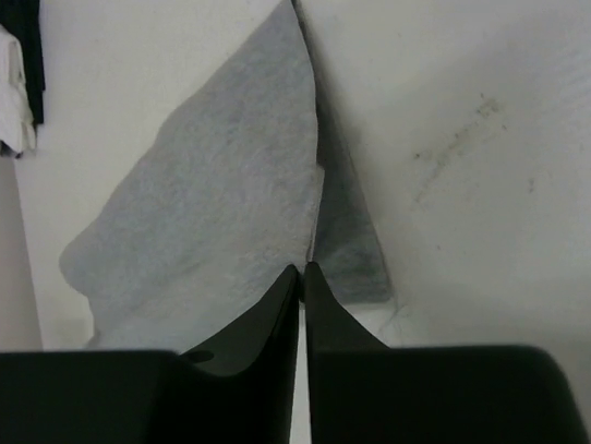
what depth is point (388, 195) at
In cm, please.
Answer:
Somewhere near 20 centimetres.
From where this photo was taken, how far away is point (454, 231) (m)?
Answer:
Maybe 0.18 metres.
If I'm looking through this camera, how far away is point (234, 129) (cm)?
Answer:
Approximately 28 centimetres.
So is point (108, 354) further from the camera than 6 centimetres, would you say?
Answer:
No
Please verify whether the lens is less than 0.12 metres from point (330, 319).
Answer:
Yes
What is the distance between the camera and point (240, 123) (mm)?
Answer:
Roughly 276 millimetres from the viewpoint.
